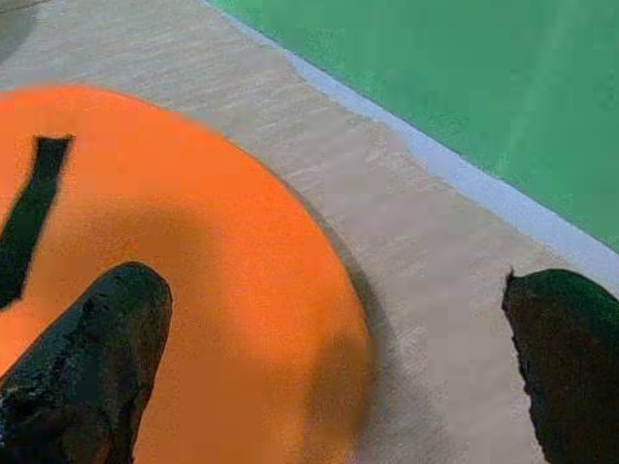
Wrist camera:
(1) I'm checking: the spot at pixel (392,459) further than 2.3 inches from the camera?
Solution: Yes.
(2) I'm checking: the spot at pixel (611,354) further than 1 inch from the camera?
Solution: Yes.
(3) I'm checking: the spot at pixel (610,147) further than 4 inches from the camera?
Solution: Yes.
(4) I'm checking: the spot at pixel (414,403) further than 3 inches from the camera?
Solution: Yes.
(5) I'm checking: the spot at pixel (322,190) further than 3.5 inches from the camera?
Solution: Yes.
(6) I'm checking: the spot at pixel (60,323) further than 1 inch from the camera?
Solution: Yes.
